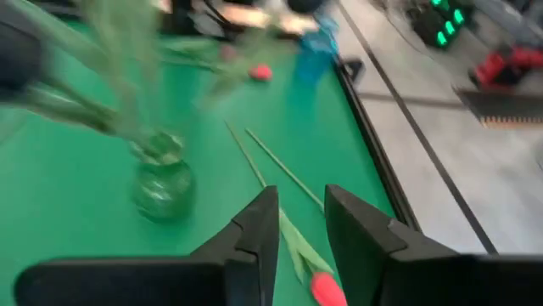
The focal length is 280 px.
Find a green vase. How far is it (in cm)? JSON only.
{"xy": [165, 184], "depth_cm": 29.5}
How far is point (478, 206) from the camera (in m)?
1.73
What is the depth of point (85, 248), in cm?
31.3
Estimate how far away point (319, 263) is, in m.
0.35
